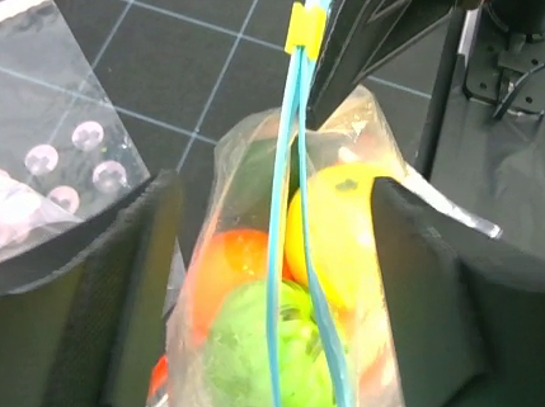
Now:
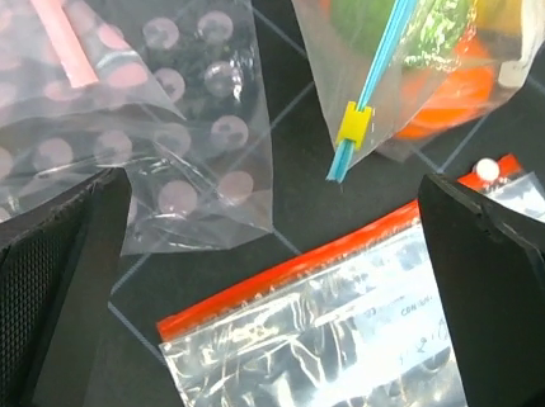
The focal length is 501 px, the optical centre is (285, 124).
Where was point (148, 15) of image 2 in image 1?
[24, 148]
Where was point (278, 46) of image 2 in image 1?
[147, 129]
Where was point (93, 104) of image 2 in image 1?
out of view
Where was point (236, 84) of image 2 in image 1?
[122, 175]
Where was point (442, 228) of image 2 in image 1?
on the gripper
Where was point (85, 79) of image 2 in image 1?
out of view
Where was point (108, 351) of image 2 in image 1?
out of view
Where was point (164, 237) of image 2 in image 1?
hidden
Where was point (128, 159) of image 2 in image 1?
hidden
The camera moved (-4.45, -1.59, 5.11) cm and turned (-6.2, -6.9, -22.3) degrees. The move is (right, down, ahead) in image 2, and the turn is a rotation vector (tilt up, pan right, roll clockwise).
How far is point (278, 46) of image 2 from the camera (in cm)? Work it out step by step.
In image 1: (147, 129)
Lens distortion: small
Without the rotation = (147, 129) rotated by (6.2, 6.9, 22.3) degrees = (226, 36)
Parallax in x = 226 - 278 = -52 px
Pixels from centre = 226 - 285 = -59 px
Depth = (focal length * move right - pixels from centre * move ahead) / parallax = (501 * (-4.45) - (-59) * 5.11) / (-52) = (-2229.45 - (-301.49)) / (-52) = -1927.96 / (-52) = 37.1 cm
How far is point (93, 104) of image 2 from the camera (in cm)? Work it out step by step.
In image 1: out of view, so can't triangulate
Depth by eye ≈ 32.2 cm
